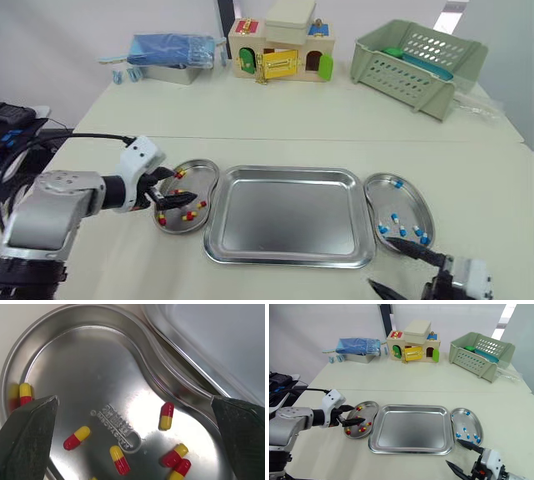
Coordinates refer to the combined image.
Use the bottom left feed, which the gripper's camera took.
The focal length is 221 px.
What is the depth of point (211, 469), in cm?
14.4
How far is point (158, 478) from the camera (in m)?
0.144
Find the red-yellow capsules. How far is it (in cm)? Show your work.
Pixel: (119, 460)
Edge pixels: (112, 446), (125, 473)
Span in the image = √((125 − 112)² + (473 − 446)²) = 30 px
Physical span ≈ 2.0 cm
Depth = focal length × physical span ÷ span in the image = 221 × 2.0 ÷ 30 = 14.7 cm
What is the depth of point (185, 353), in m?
0.146
